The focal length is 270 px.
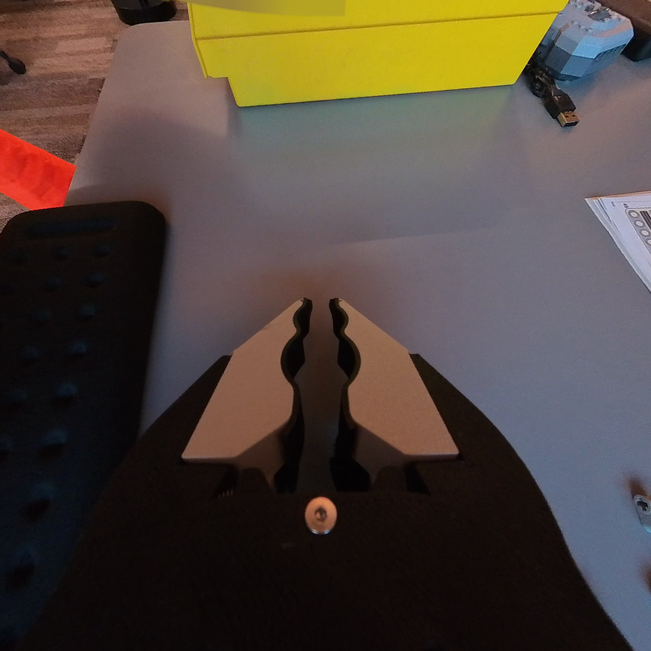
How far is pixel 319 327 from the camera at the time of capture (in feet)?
0.55

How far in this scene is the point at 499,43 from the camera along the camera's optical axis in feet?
0.75

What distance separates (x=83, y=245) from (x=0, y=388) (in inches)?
3.43

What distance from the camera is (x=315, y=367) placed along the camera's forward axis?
0.515 ft

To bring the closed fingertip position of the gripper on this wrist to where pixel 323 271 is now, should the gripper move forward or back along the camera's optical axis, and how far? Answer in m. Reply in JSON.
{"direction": "forward", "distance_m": 0.030}

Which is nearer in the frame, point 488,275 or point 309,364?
point 309,364

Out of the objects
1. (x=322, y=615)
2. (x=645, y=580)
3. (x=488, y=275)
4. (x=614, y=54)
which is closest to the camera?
(x=322, y=615)

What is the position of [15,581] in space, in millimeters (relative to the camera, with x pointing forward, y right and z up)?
(103, -117, -97)

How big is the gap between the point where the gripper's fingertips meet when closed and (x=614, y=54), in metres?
0.37

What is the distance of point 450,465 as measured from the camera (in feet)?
0.20

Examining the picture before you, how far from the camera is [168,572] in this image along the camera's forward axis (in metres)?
0.04

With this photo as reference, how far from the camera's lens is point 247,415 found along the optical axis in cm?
7.4

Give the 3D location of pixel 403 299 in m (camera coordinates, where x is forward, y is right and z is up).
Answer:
(0.174, 0.050, 0.017)

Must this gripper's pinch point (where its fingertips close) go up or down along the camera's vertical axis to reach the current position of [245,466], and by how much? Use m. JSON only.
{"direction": "down", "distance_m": 0.046}

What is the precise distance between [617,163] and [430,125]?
0.15 meters

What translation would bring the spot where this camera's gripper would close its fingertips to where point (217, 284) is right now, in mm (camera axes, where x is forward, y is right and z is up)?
(26, -69, 13)

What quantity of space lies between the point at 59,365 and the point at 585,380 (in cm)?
27.9

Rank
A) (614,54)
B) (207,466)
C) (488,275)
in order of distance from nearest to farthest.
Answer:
(207,466), (488,275), (614,54)

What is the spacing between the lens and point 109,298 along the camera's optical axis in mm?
153

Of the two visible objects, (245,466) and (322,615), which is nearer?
(322,615)

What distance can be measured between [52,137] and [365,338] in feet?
6.68

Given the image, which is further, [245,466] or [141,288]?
[141,288]

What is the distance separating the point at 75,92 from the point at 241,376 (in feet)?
7.55

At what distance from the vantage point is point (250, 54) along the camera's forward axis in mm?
215

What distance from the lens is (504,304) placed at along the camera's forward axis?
17.1cm

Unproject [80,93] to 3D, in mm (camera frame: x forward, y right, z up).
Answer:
(1468, -1315, 1246)

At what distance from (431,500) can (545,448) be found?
0.13 m
